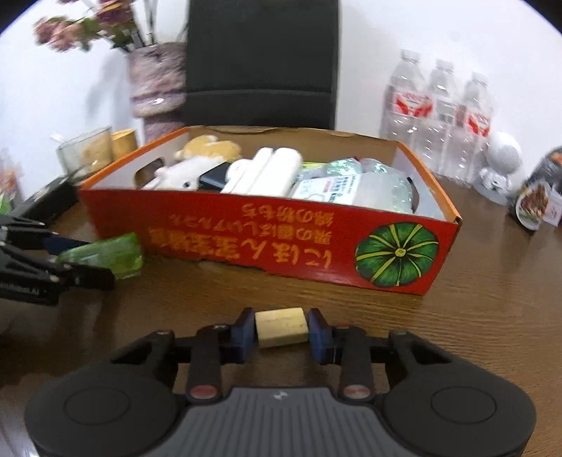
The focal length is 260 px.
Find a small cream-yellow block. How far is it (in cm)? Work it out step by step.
Pixel: (281, 327)
Edge pixels: (279, 309), (284, 346)
Size in pixels = √((284 − 279)² + (346 − 309)²) = 37 px
Actual size ≈ 2.3 cm
Distance from the camera = focal length × actual size ÷ size in pixels = 260 × 2.3 ÷ 37 = 16.2 cm
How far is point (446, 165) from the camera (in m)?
0.41
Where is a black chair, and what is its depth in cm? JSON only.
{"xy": [260, 60], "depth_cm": 31.2}
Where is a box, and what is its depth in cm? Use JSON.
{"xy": [246, 239], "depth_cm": 18.4}
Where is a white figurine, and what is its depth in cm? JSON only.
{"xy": [499, 169], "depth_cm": 34.0}
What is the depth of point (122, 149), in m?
0.36
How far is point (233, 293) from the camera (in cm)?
19.0
